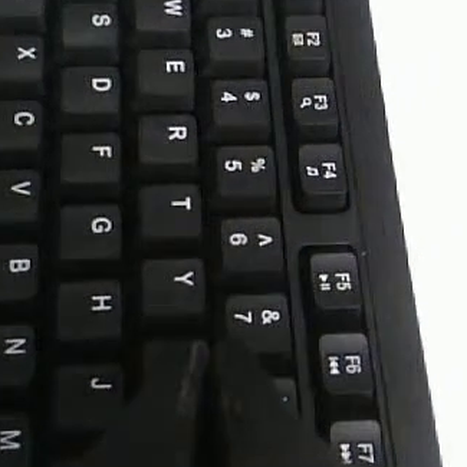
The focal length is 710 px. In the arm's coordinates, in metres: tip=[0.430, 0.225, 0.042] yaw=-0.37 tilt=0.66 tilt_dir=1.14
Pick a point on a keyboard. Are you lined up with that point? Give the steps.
Keyboard: at (104, 147)
Spot straight below the gripper: (193, 432)
Error right in the image ≈ -0.023 m
Error up in the image ≈ 0.067 m
Image right, in the arm's axes = (cos(yaw), sin(yaw)) = (cos(-0.37), sin(-0.37)) = (0.932, -0.362)
Image up, in the arm's axes = (-sin(yaw), cos(yaw)) = (0.362, 0.932)
Move = error right × image right + error up × image up = -0.023 × (0.932, -0.362) + 0.067 × (0.362, 0.932) = (0.003, 0.071) m
Target = tip + move = (0.430, 0.225) + (0.003, 0.071) = (0.433, 0.296) m
Length of the move = √(0.003² + 0.071²) = 0.071 m
Lined up (within 0.02 m)? 0.071 ≥ 0.02, so no
